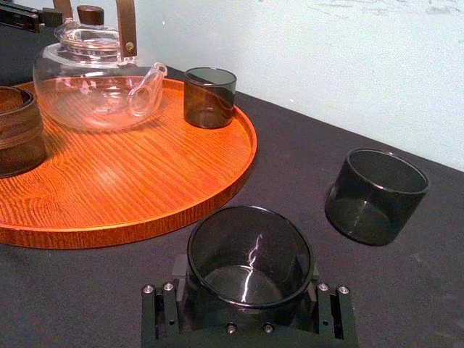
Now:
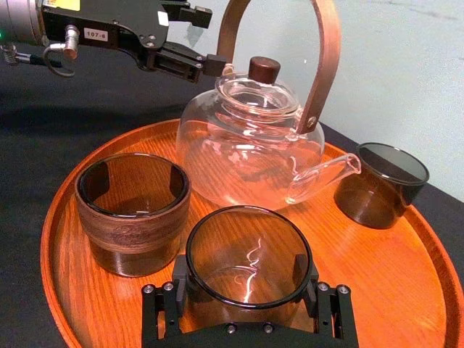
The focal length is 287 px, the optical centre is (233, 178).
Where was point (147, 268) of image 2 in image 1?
[14, 168]
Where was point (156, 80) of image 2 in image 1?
[27, 57]
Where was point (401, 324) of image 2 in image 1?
[217, 174]
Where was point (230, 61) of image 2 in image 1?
[71, 16]
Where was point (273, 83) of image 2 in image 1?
[103, 25]
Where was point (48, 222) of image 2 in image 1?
out of view
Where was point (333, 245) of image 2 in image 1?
[177, 143]
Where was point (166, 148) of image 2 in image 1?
hidden
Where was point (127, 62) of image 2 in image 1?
out of view
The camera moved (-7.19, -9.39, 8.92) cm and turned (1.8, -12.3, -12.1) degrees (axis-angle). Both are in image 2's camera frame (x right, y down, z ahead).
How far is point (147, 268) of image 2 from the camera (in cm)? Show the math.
Same point in image 1: (14, 168)
Lens distortion: small
Corrected for the turn = (14, 168) rotated by (-1.8, 12.3, 12.1) degrees = (104, 144)
Disparity in y = 144 - 268 = -124 px
Pixels from centre = 144 - 178 = -34 px
Depth = (focal length * move down - pixels from centre * move ahead) / disparity = (287 * (-9.39) - (-34) * 8.92) / (-124) = (-2694.93 - (-303.28)) / (-124) = -2391.65 / (-124) = 19.3 cm
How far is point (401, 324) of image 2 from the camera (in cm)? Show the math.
Same point in image 1: (217, 174)
Lens distortion: small
Corrected for the turn = (217, 174) rotated by (-1.8, 12.3, 12.1) degrees = (279, 186)
Disparity in y = 186 - 324 = -138 px
Pixels from centre = 186 - 178 = 8 px
Depth = (focal length * move down - pixels from centre * move ahead) / disparity = (287 * (-9.39) - 8 * 8.92) / (-138) = (-2694.93 - 71.36) / (-138) = -2766.29 / (-138) = 20.0 cm
